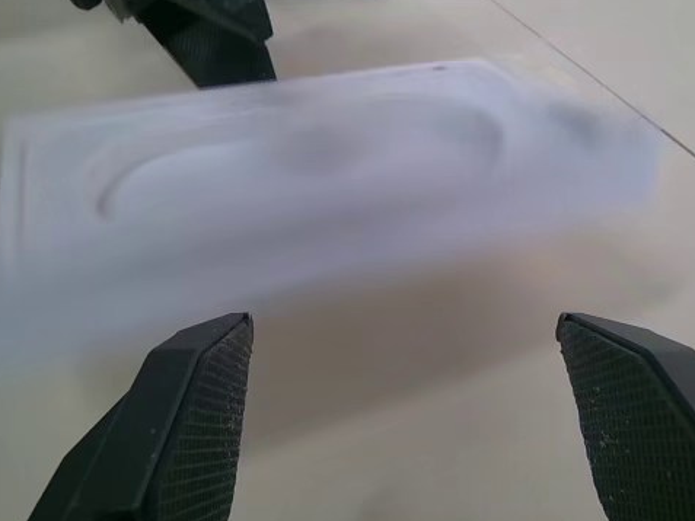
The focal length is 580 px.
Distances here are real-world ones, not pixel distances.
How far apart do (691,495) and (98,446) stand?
0.07 metres

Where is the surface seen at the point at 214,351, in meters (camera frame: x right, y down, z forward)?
(-0.018, 0.013, 0.079)

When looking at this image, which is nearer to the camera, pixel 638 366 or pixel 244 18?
pixel 638 366

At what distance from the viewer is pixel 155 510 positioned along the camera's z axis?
5.7 cm

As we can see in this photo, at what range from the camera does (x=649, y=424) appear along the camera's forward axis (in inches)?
2.77

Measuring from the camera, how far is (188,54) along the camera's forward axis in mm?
200

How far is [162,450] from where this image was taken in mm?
61

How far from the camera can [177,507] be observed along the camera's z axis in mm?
62

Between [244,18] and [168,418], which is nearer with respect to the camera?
[168,418]

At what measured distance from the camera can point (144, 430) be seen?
0.207 ft

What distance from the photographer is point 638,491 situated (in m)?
0.07

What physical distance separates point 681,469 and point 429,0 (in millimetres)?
349

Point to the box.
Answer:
(290, 192)

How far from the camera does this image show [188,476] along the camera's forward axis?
0.215ft

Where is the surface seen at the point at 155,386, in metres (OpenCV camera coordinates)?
(-0.023, 0.015, 0.070)

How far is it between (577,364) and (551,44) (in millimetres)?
296

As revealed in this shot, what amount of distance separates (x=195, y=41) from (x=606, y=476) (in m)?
0.18
